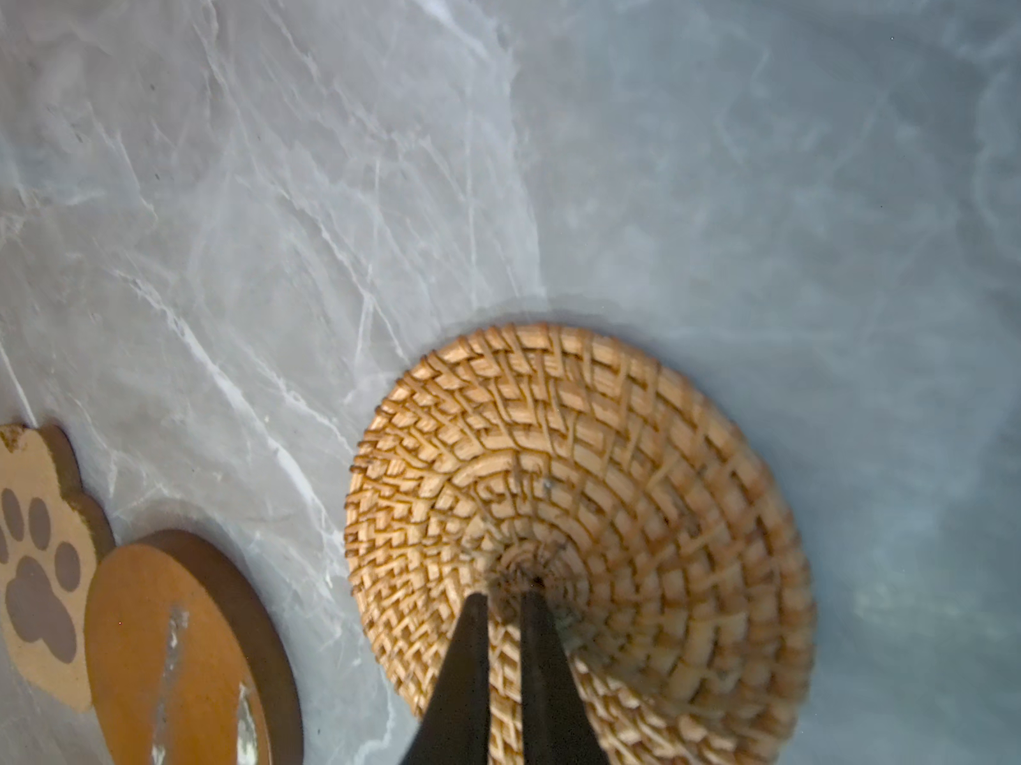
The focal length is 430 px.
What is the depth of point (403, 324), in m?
0.111
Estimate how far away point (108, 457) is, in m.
0.175
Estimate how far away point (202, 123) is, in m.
0.136
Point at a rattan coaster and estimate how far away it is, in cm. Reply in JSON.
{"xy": [576, 464], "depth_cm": 8.8}
